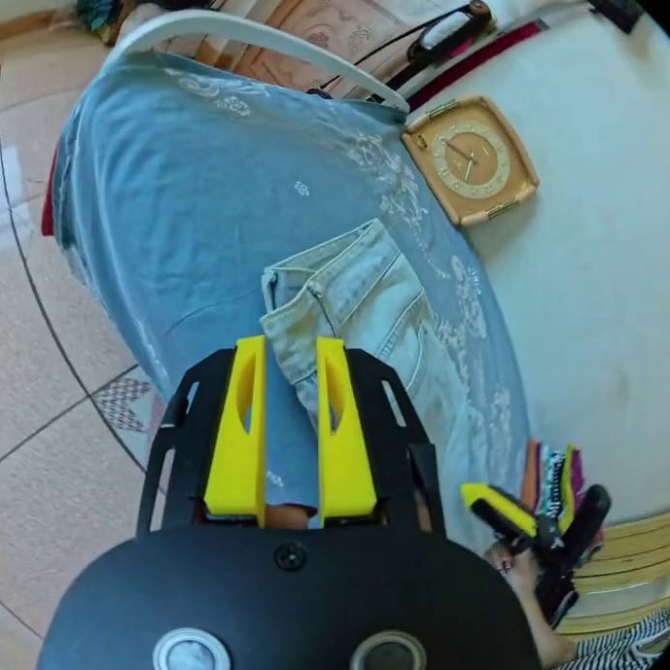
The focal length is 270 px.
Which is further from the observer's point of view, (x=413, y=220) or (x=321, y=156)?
(x=413, y=220)

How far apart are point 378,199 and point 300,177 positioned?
0.294 meters

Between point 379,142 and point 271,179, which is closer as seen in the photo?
point 271,179

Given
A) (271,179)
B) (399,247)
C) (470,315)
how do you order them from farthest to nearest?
(470,315), (399,247), (271,179)

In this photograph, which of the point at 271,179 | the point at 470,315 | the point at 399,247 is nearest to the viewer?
the point at 271,179

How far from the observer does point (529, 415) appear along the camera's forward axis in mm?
1678

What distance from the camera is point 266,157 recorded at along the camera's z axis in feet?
1.465

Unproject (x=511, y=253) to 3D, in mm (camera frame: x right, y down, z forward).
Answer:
(1000, -460, 1357)

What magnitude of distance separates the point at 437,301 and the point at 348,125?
2.104ft

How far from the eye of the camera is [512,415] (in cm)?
129.0

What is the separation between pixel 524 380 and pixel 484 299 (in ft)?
2.627

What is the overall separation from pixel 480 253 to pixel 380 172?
3.033 feet

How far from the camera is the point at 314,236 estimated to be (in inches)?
18.49

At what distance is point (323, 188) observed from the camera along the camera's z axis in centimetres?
53.8

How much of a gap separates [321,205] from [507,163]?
1.221m

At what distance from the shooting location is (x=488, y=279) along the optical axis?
145.6cm

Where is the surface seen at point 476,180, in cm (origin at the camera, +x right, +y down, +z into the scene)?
(72.2, -75.7, 115.7)

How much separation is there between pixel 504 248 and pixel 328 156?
48.24 inches

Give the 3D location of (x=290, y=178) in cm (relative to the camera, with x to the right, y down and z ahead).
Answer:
(-7.6, -30.0, 47.3)

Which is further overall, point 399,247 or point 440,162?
point 440,162

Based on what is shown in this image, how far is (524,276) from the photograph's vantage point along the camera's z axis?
4.518ft

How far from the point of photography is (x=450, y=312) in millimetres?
855

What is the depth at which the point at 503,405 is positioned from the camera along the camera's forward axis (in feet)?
3.777
